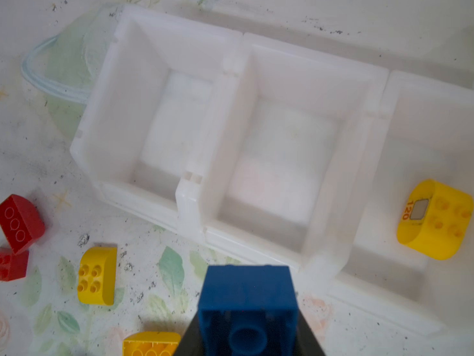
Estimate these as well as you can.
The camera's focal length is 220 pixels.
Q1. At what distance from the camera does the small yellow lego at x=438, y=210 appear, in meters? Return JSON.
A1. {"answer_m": 0.185}

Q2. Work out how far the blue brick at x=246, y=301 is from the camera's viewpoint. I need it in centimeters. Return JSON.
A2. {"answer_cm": 7.1}

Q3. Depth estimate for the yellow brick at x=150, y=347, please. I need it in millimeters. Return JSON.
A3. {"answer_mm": 230}

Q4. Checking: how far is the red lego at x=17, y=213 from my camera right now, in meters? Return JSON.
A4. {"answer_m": 0.267}

